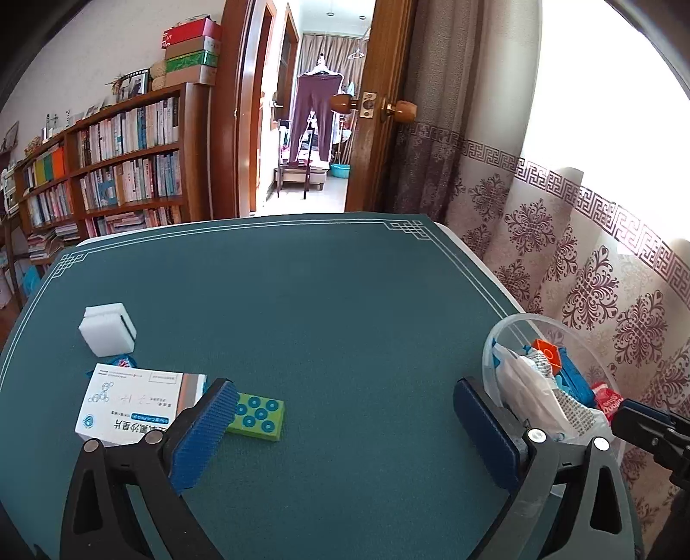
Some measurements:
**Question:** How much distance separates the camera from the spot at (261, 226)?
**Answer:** approximately 397 millimeters

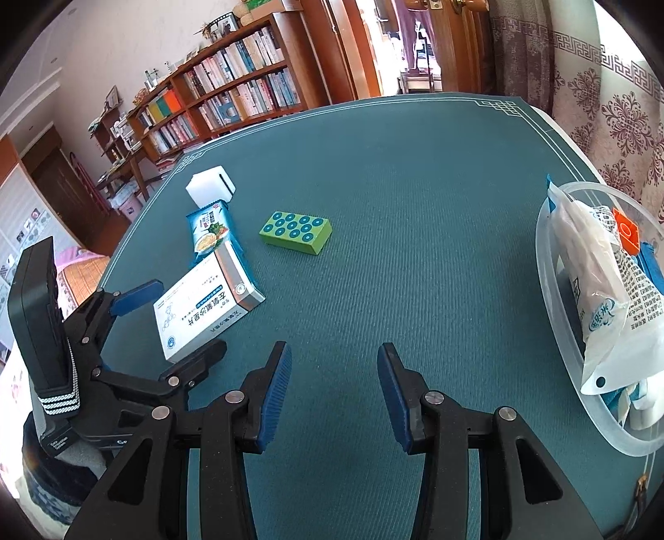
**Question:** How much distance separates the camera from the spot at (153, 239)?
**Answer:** approximately 323 millimeters

